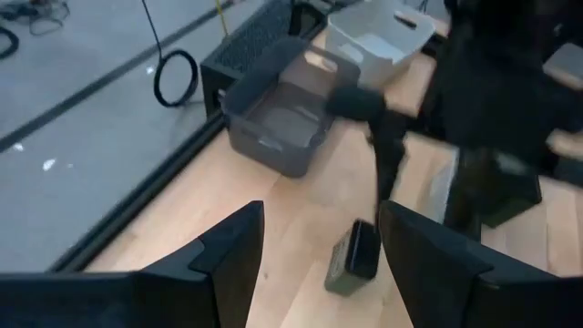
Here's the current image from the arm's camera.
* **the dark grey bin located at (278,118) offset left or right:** 1.4 inches to the left.
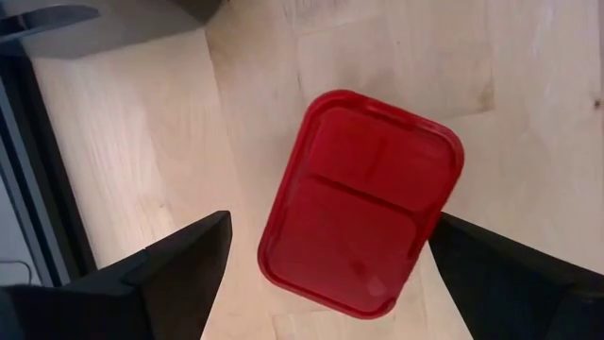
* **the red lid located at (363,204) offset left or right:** 0.3 inches to the right.
